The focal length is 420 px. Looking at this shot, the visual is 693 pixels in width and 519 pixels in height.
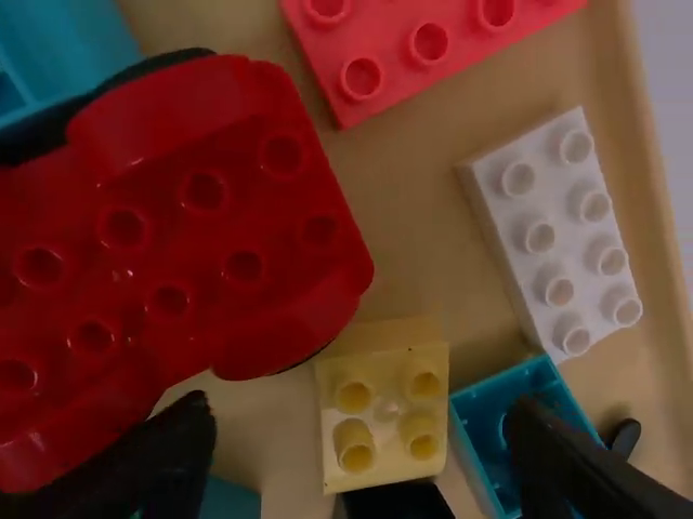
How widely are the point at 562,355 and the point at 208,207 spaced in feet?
0.343

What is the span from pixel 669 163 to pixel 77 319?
0.158 meters

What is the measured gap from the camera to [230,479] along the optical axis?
0.122 meters

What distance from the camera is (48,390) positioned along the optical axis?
80mm

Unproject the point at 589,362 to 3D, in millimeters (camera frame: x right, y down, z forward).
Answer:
(75, 32, 135)

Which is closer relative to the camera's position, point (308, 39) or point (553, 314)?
point (308, 39)

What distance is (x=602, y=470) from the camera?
0.061m

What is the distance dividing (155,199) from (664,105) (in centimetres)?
13.6

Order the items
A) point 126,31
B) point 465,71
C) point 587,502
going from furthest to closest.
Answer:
point 465,71, point 126,31, point 587,502

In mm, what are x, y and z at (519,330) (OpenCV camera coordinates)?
(49, 20, 127)

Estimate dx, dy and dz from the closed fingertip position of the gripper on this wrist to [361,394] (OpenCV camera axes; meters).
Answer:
(0.001, -0.004, 0.005)

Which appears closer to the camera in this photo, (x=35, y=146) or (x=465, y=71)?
(x=35, y=146)

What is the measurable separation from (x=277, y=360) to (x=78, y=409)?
39 mm

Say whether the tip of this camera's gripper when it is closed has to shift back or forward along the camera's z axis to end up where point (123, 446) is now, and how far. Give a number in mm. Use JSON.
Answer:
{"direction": "back", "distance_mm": 28}

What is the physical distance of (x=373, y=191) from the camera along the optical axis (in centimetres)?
10.9

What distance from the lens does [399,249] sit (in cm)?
11.4

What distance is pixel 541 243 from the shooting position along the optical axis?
0.370 ft

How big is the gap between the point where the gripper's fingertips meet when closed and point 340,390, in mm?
7

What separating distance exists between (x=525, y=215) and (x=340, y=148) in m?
0.051

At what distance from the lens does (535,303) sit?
117 mm

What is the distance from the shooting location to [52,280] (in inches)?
3.02

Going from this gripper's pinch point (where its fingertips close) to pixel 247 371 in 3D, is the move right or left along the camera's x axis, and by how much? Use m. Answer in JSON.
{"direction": "left", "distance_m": 0.022}

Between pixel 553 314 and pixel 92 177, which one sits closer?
pixel 92 177

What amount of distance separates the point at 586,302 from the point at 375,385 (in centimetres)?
6.7

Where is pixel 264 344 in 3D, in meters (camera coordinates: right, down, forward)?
(-0.018, 0.016, 0.083)

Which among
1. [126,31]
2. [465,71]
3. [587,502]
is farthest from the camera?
[465,71]

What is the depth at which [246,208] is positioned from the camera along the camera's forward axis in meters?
0.079
